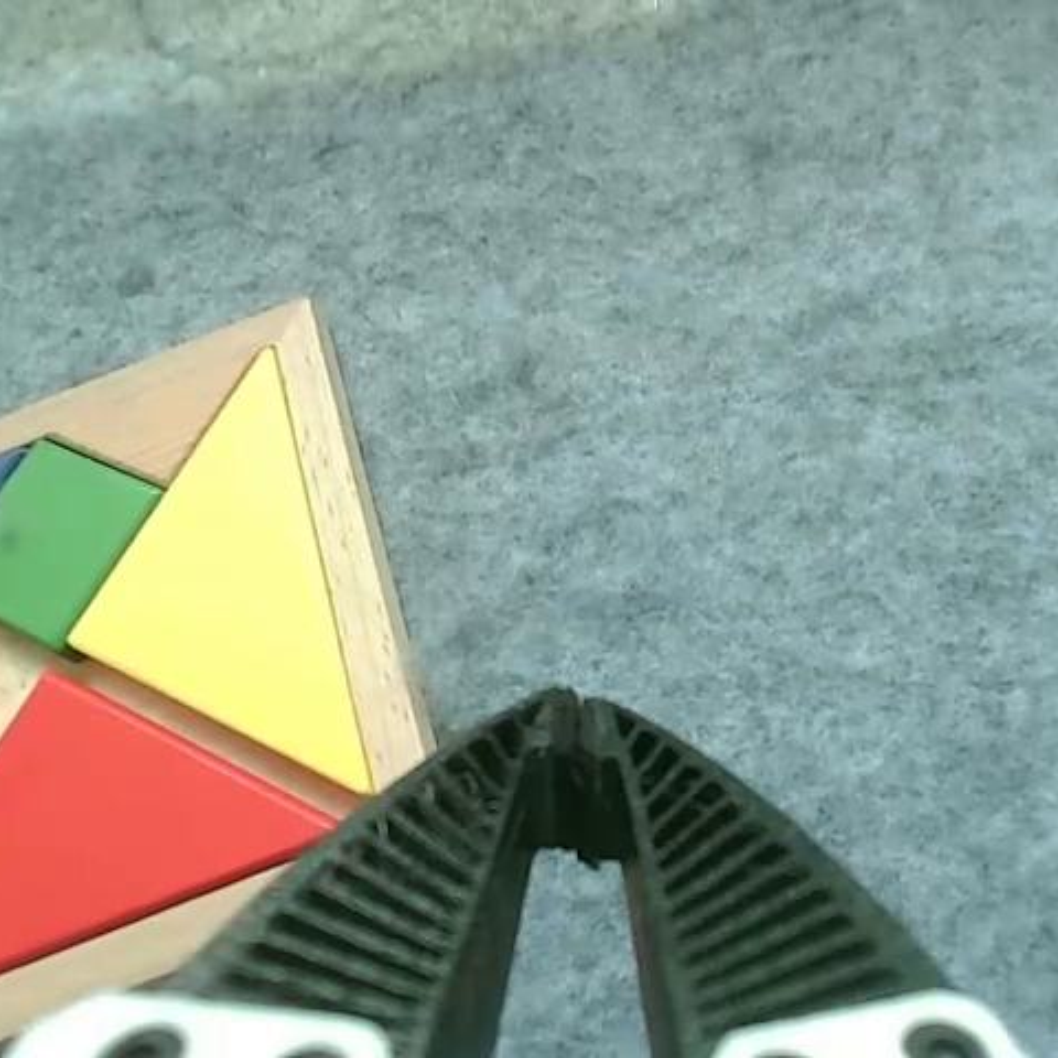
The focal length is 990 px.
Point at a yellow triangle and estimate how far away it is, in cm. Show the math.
Position in the image: (214, 611)
Edge pixels: (78, 624), (322, 570)
Apparent span = sqrt((322 - 78)**2 + (624 - 570)**2) = 250 px
Real span ~ 4.6 cm
Depth = focal length * real span / apparent span = 990 * 4.6 / 250 = 18.2 cm
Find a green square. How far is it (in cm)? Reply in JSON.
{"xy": [34, 560], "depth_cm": 18.7}
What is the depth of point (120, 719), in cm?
17.1
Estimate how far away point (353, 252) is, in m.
0.221
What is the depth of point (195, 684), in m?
0.172
